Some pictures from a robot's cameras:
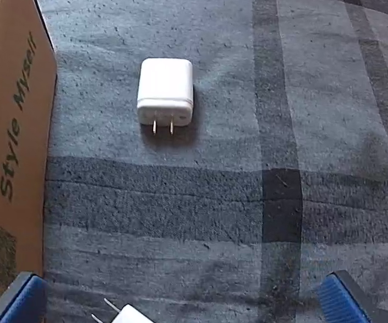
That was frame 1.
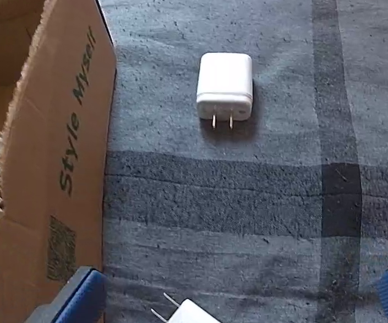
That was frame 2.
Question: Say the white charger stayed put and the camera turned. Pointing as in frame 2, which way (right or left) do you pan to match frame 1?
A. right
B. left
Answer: A

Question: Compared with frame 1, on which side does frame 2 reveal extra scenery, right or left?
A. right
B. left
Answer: B

